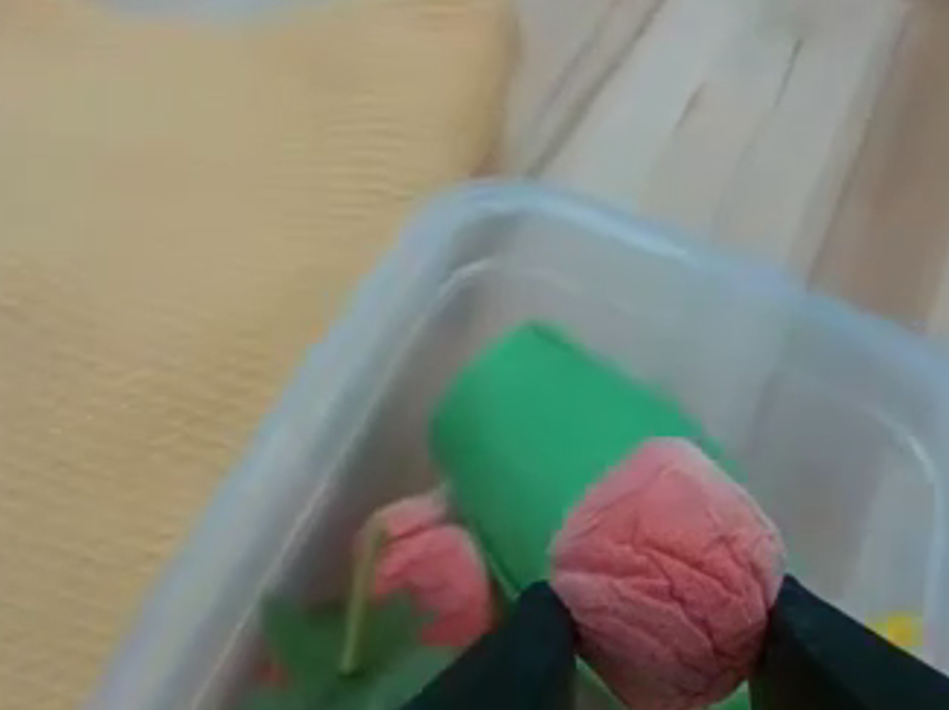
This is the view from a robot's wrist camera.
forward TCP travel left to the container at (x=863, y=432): 0.09 meters
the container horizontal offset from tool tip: right: 0.05 meters
